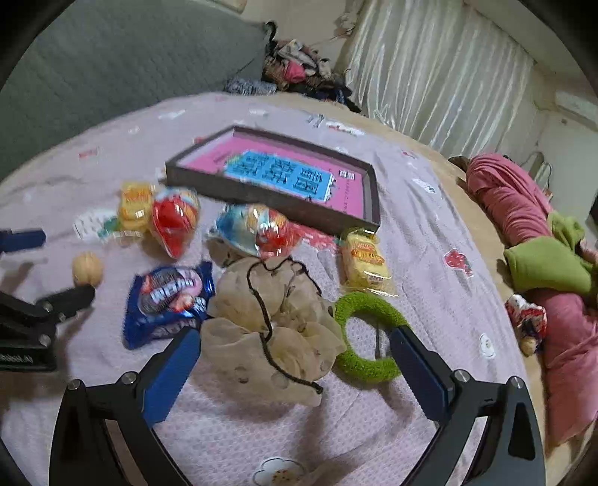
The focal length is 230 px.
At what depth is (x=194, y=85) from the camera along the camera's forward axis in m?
0.750

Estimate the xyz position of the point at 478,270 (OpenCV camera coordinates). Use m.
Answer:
(0.325, 0.016, 0.317)

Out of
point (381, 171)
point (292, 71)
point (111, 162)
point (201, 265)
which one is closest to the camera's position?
point (201, 265)

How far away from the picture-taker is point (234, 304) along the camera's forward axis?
0.415 feet

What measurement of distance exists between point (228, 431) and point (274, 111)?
0.811 m

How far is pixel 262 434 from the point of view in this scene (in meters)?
0.108

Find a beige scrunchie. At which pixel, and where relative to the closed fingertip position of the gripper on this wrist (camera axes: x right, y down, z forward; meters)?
(269, 329), offset (-0.015, -0.001, -0.013)

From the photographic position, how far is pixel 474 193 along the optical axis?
0.677 metres

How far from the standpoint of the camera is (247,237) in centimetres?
18.3

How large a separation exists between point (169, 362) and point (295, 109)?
0.944m

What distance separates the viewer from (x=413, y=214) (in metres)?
0.372

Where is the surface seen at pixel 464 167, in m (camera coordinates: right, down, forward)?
(1.208, -0.675, 1.228)

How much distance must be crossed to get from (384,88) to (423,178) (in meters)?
2.046

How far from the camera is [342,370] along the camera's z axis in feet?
0.503

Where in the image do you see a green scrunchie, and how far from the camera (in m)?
[368, 332], 0.182 m

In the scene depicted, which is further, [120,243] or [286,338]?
[120,243]

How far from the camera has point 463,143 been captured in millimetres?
1967

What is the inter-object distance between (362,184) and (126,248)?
1.263ft

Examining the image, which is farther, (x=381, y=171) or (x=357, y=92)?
(x=357, y=92)
